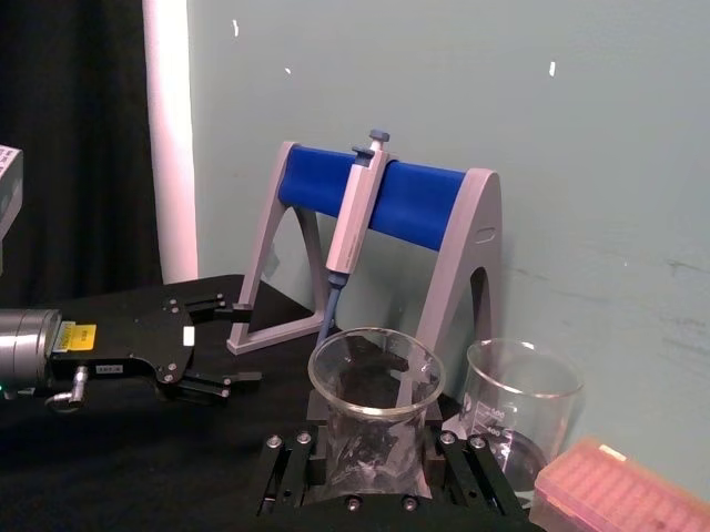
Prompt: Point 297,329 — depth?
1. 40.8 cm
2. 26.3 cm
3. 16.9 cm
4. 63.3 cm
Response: 4. 63.3 cm

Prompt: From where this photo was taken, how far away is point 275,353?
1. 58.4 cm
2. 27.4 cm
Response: 1. 58.4 cm

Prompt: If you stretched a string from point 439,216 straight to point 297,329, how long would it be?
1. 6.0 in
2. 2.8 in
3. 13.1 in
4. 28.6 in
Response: 3. 13.1 in

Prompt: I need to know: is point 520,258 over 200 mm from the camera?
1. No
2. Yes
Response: 2. Yes

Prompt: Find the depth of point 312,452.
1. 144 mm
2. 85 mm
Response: 1. 144 mm

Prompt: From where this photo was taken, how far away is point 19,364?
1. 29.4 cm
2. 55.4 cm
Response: 1. 29.4 cm

